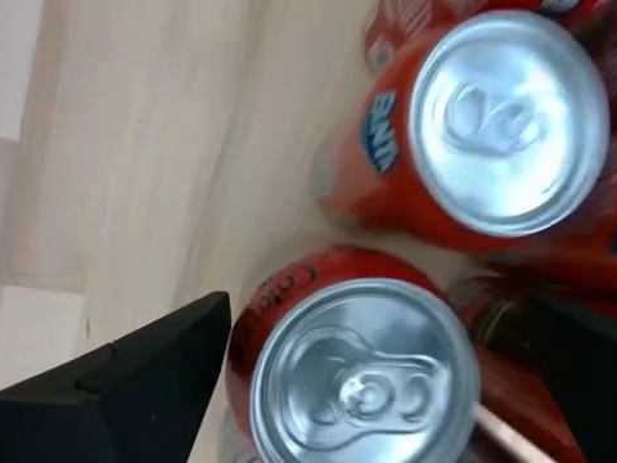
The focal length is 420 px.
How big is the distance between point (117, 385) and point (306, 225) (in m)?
0.155

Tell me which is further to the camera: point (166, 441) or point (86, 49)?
point (86, 49)

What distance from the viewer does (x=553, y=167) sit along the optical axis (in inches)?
3.93

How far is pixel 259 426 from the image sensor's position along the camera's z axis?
0.088 m

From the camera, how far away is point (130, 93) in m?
0.243

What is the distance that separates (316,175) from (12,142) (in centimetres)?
16.6

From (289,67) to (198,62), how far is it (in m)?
0.067

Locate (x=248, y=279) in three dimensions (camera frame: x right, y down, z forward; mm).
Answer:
(-29, 24, 211)

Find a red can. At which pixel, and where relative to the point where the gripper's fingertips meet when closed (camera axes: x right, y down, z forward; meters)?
[357, 367], offset (-0.009, 0.010, -0.018)

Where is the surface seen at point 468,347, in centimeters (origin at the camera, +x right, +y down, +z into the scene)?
(3.7, 2.7, 9.3)

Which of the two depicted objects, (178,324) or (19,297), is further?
(19,297)

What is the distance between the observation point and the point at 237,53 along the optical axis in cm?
25.1

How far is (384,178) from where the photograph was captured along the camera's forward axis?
10.6 cm

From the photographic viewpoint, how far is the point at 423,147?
9.7 cm

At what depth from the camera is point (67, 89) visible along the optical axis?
0.239m

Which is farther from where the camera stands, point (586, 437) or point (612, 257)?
point (612, 257)

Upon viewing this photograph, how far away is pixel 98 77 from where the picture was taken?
0.241 meters

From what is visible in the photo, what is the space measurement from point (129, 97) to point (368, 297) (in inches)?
8.33
